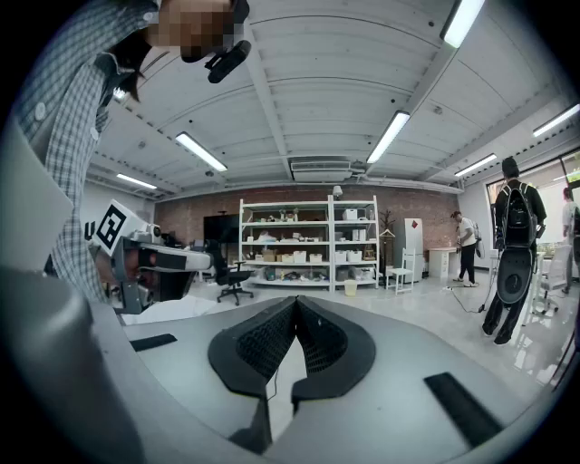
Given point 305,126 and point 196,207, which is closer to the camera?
point 305,126

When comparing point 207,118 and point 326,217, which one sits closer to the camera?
point 207,118

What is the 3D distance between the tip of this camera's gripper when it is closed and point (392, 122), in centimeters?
216.8

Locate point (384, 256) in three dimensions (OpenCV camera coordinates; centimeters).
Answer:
(197.6, 56.0, 278.7)

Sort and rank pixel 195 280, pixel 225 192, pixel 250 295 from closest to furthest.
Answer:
pixel 250 295, pixel 195 280, pixel 225 192

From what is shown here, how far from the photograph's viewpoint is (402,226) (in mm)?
2681

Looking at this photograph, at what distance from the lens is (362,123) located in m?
1.73

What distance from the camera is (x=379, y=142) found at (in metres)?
1.66

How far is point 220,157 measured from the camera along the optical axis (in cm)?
260.3

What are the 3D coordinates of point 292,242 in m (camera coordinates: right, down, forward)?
(-0.104, 0.212, 2.824)

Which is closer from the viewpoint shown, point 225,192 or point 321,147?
point 321,147

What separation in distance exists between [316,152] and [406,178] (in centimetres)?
298.4

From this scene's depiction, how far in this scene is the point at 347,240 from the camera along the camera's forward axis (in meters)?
2.96

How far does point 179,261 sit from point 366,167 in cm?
373.3

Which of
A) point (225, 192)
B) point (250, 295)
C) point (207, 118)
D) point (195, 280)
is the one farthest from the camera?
point (225, 192)

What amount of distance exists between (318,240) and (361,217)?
105.4cm

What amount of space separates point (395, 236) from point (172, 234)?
21.785 feet

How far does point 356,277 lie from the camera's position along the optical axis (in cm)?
267.3

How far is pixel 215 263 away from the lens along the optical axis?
6.814ft

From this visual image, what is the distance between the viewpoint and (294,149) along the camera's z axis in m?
2.53

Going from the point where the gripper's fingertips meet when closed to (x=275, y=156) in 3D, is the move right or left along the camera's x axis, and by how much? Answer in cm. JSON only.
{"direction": "left", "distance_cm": 42.7}

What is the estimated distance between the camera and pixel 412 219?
257.6 cm

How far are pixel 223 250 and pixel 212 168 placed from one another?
7.087 ft

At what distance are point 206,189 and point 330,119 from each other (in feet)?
13.04

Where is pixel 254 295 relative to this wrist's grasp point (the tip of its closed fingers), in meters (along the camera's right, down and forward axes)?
(-0.811, 1.156, 2.298)

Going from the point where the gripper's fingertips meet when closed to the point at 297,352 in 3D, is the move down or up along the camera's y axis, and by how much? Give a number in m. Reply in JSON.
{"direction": "down", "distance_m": 1.123}

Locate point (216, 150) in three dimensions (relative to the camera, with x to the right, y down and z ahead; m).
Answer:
(-1.682, -1.686, 2.359)
